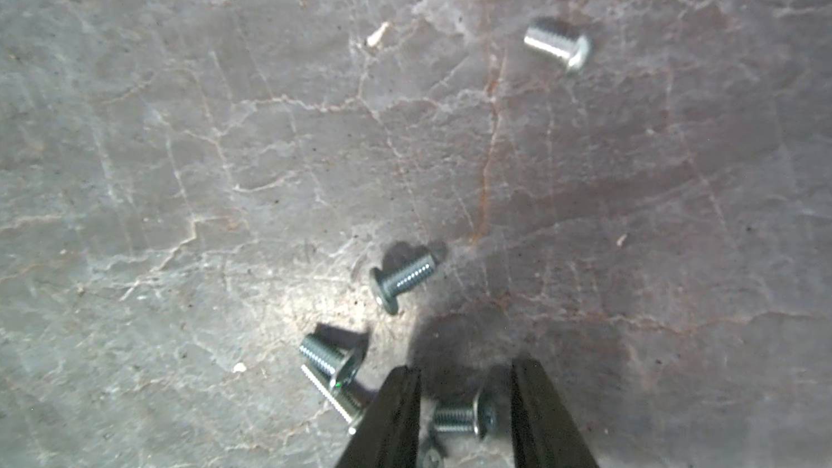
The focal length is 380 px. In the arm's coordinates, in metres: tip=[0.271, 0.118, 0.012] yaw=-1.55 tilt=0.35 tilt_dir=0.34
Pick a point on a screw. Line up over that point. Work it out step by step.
Screw: pixel (572, 47)
Where the gripper would land: (469, 380)
Offset right in the image: about 0.022 m
Offset up in the image: about 0.078 m
Image right, in the arm's axes = (cos(yaw), sin(yaw)) = (cos(-1.55), sin(-1.55)) = (0.021, -1.000)
Image up, in the arm's axes = (-sin(yaw), cos(yaw)) = (1.000, 0.021)
Move = offset right * image right + offset up * image up = 0.022 * (0.021, -1.000) + 0.078 * (1.000, 0.021) = (0.078, -0.020) m
New position = tip + move = (0.271, 0.118) + (0.078, -0.020) = (0.349, 0.098) m
Distance to move = sqrt(0.078^2 + (-0.020)^2) = 0.081 m
Lined up already (within 0.02 m)? 0.081 >= 0.02, so no
